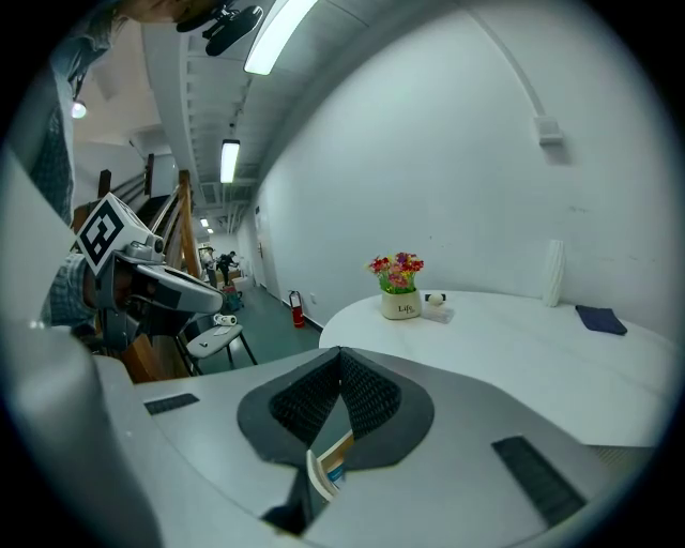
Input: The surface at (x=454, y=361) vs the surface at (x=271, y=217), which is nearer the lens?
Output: the surface at (x=454, y=361)
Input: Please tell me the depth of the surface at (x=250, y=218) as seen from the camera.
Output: 345 centimetres
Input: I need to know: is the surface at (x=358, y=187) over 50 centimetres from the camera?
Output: yes
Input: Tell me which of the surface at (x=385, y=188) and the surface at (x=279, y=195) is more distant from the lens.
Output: the surface at (x=279, y=195)
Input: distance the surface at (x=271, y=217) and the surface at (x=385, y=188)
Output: 198 centimetres
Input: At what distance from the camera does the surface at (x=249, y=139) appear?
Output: 167 centimetres
